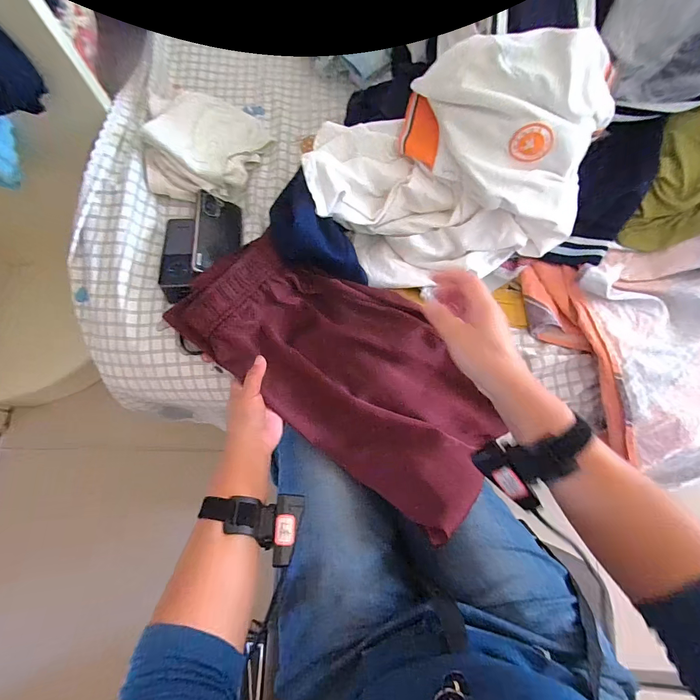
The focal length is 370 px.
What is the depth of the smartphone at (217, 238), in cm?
57.4
